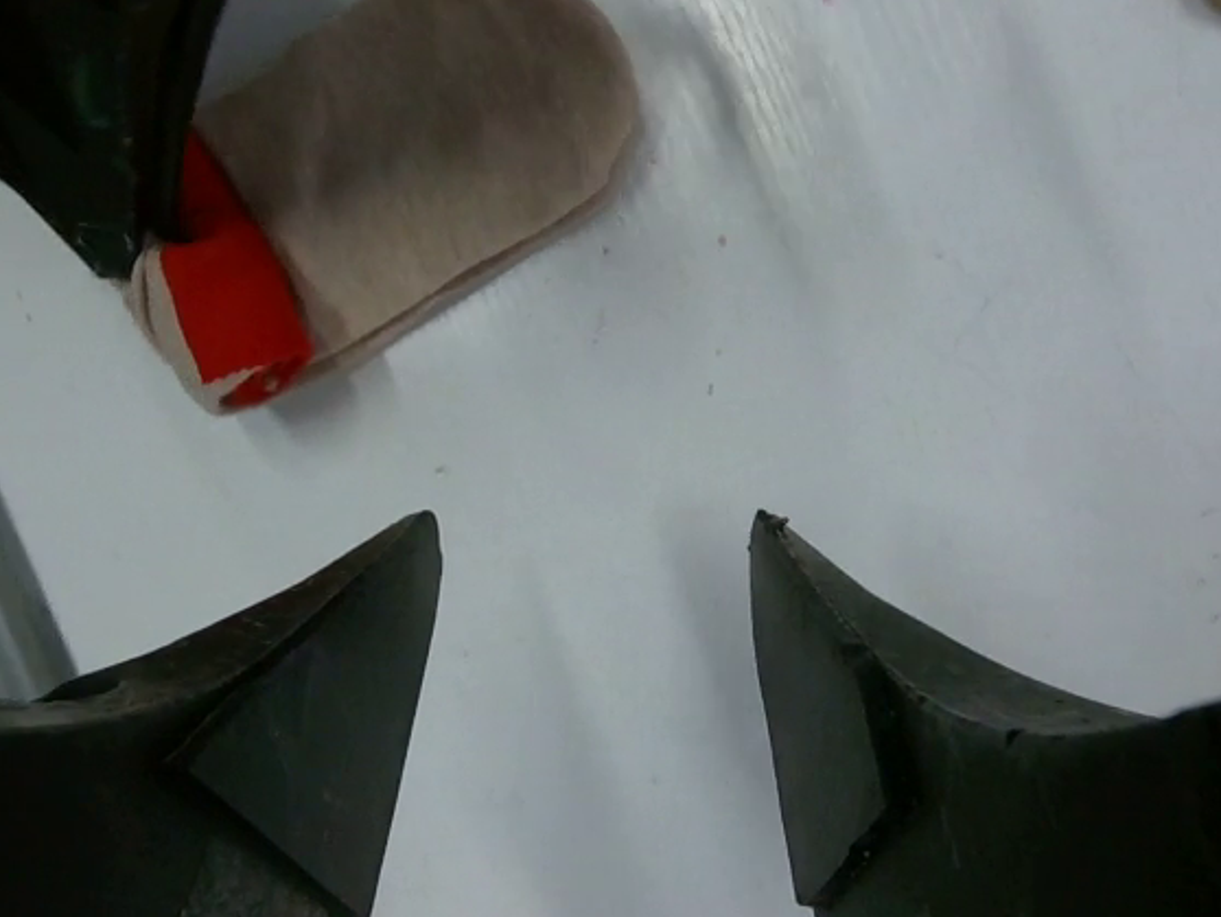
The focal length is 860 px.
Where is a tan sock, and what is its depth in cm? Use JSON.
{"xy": [436, 130], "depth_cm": 23.4}
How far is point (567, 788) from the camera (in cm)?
25.1
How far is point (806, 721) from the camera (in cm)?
10.3
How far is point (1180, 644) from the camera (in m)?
0.226
